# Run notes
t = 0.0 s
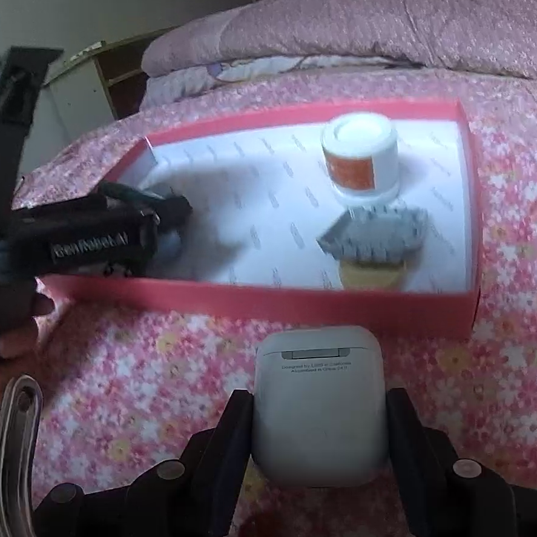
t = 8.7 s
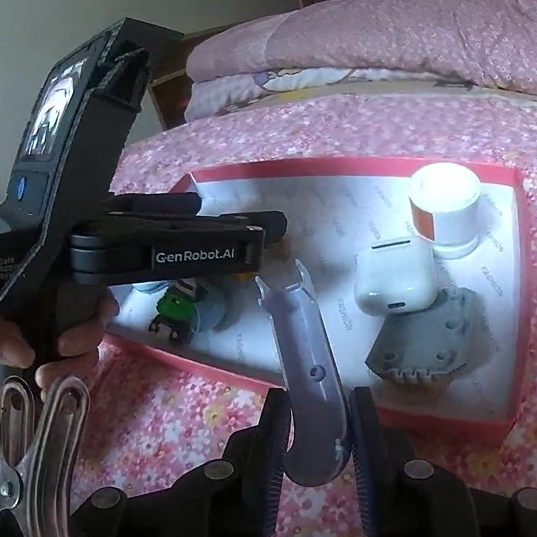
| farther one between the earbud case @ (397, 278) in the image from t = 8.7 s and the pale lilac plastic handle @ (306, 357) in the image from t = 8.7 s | the earbud case |
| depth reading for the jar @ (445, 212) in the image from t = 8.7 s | 0.185m |
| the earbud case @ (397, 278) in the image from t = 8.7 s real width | 0.043m |
